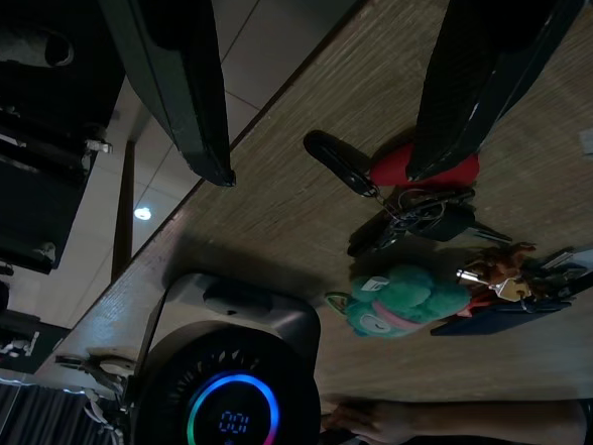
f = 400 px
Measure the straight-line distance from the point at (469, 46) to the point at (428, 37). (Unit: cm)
around 8.3 cm
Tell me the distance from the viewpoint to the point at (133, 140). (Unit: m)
around 1.273 m
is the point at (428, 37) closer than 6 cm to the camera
no
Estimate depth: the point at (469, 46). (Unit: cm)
around 7.6 cm
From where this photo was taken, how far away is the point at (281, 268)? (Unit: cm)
around 31.5 cm
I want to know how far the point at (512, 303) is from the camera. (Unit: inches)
around 12.4 in
